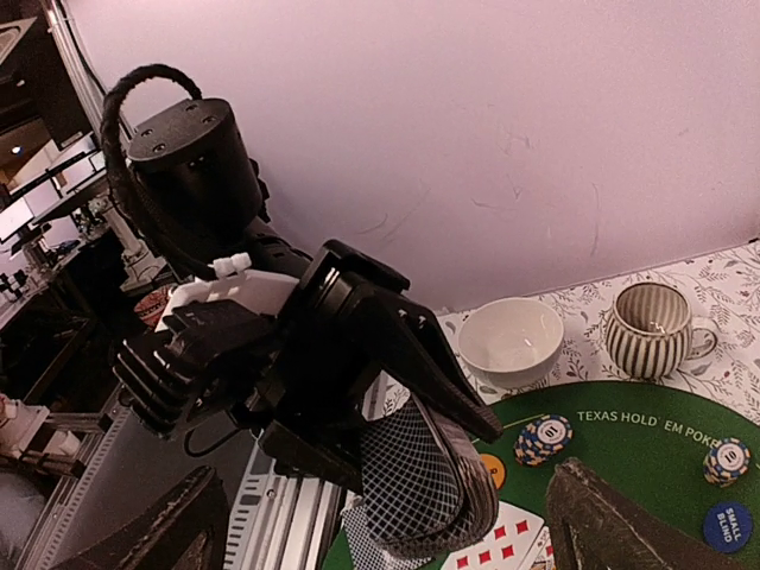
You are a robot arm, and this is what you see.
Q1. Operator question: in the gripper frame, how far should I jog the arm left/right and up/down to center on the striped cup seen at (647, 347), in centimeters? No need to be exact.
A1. right by 26, down by 11

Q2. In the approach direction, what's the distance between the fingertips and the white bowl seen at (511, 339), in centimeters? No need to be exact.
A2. 32

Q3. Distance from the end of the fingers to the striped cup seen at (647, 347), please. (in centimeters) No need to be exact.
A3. 35

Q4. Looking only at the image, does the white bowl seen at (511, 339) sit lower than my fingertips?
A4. no

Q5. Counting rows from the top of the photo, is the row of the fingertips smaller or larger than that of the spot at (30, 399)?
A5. larger

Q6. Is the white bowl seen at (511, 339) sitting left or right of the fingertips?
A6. right

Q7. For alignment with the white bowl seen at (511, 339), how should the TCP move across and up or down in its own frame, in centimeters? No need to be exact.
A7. right by 15, down by 17

